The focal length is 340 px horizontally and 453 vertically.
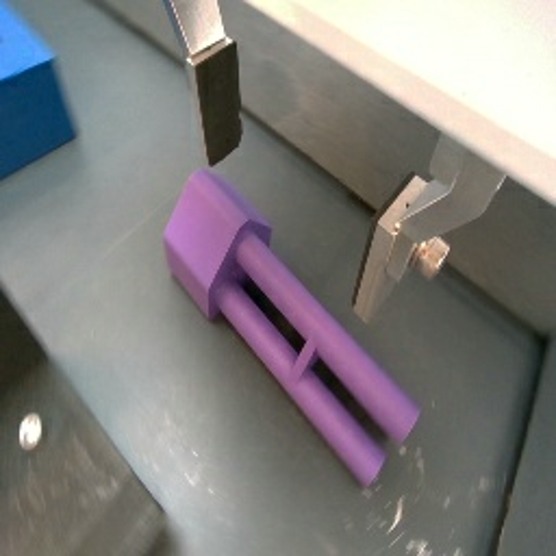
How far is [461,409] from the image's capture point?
0.642 feet

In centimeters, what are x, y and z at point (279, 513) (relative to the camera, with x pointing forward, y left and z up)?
(16.3, -0.4, -8.6)

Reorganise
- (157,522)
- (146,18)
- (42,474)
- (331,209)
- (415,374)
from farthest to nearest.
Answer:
1. (146,18)
2. (331,209)
3. (415,374)
4. (42,474)
5. (157,522)

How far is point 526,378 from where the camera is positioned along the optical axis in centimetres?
20.9

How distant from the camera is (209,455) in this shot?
17.3 centimetres

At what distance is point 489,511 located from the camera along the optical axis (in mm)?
171

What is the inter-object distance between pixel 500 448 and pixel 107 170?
0.298 meters

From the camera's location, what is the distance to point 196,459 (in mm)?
171

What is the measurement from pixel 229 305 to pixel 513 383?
0.178 m

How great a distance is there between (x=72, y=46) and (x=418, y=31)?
38.5 cm

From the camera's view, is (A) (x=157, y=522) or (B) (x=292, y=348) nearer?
(A) (x=157, y=522)

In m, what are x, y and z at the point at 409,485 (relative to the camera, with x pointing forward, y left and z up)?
(0.174, -0.071, -0.081)

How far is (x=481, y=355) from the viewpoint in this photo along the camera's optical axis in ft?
0.701

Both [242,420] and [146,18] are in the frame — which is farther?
[146,18]

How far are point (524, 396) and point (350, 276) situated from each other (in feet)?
0.383

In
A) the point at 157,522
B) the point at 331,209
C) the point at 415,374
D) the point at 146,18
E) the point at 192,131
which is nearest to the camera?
the point at 157,522

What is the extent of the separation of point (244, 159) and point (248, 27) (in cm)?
9.4

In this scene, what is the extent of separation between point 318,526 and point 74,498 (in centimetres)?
11.3

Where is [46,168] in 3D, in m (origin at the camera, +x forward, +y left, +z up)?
(0.257, 0.173, 0.063)

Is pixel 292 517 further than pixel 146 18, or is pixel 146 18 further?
pixel 146 18

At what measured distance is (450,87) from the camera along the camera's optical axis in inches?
2.45

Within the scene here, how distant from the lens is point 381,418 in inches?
6.09

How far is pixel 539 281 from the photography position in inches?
8.41
